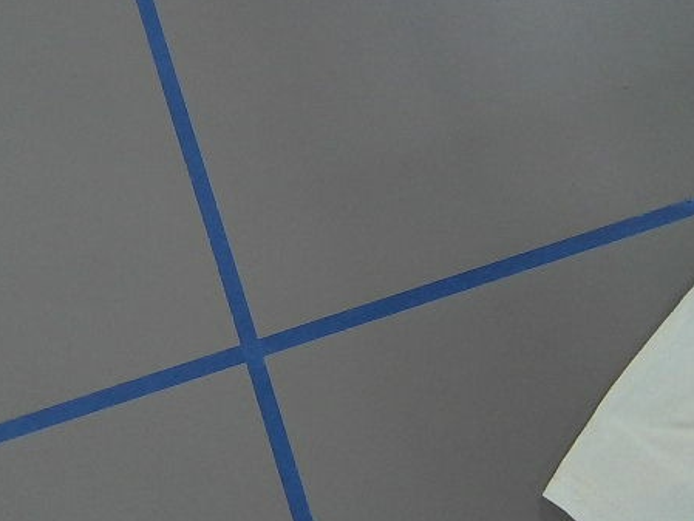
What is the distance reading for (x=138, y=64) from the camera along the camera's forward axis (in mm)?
413

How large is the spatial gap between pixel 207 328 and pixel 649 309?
24.6 centimetres

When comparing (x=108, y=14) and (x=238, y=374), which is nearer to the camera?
(x=238, y=374)

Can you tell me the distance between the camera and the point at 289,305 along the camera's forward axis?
39.6cm

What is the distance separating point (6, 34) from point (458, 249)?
29.1 centimetres

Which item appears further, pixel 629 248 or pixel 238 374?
pixel 629 248

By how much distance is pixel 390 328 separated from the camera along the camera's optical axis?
1.306 ft

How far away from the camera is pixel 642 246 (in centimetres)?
41.6

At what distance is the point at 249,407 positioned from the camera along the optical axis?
0.385m

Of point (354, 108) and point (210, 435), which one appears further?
point (354, 108)

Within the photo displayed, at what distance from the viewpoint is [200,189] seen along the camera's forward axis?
1.322 feet

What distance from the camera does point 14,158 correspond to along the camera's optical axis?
398 millimetres

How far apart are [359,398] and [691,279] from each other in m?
0.200

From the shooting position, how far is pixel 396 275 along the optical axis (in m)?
0.403

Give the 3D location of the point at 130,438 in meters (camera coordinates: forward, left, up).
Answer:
(0.378, 0.115, -0.094)

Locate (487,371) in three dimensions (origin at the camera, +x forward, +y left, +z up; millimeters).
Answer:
(398, -76, -61)

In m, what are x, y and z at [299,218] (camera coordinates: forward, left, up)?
(0.405, 0.027, 0.024)

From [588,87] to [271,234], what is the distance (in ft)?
0.679

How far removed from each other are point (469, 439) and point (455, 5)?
25.3cm

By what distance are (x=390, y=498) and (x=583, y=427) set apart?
111mm

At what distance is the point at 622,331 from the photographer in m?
0.407
